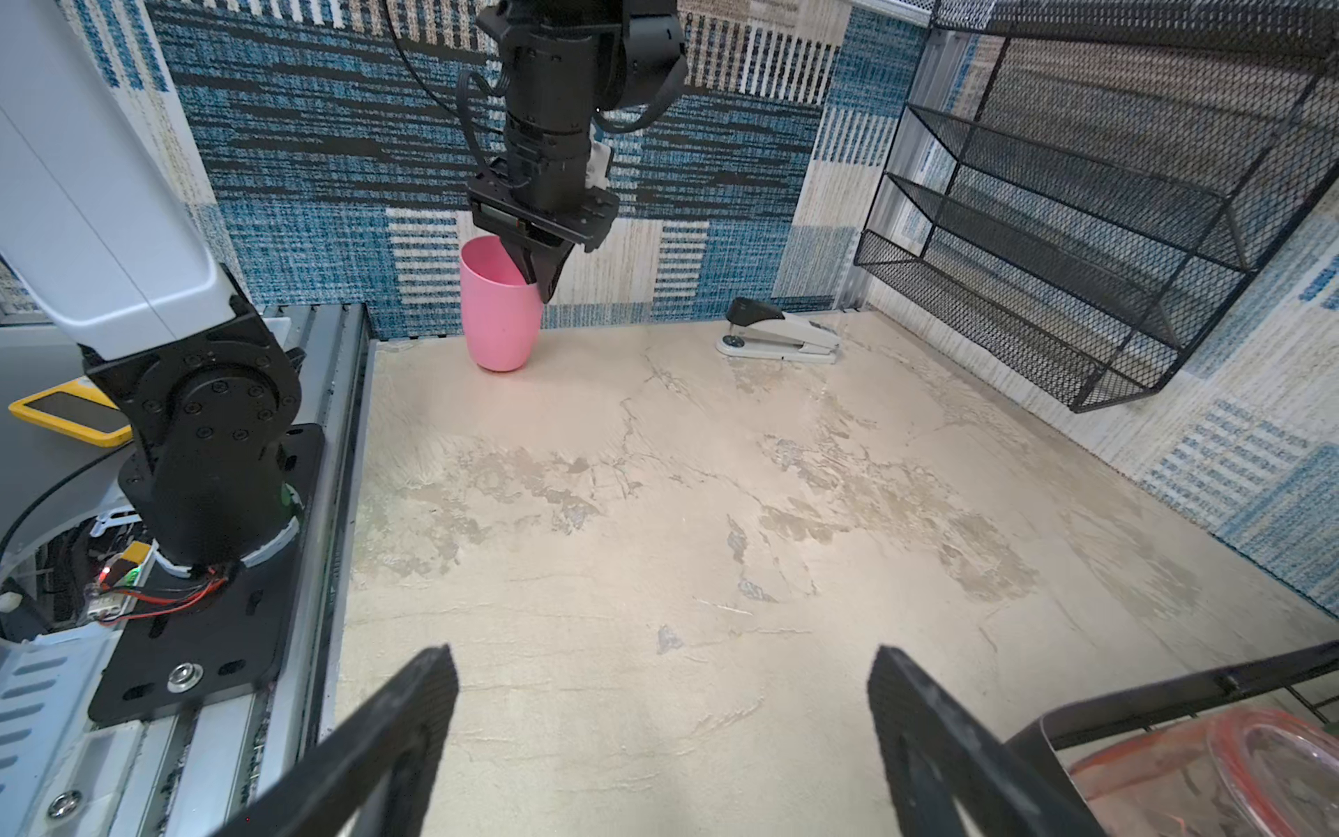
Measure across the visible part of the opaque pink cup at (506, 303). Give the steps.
Physical size: about 7.7 cm
Edges: (460, 304), (543, 303)
Size in pixels = sqrt((543 - 460)^2 + (304 - 303)^2) = 83 px
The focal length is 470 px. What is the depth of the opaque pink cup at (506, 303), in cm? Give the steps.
Distance from the camera = focal length * physical size / size in pixels = 470 * 7.7 / 83 = 43.6 cm
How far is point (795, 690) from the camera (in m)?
0.279
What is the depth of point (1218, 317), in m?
0.412
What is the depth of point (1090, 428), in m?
0.542
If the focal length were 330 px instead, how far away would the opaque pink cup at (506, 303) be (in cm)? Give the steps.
Distance from the camera = focal length * physical size / size in pixels = 330 * 7.7 / 83 = 30.6 cm
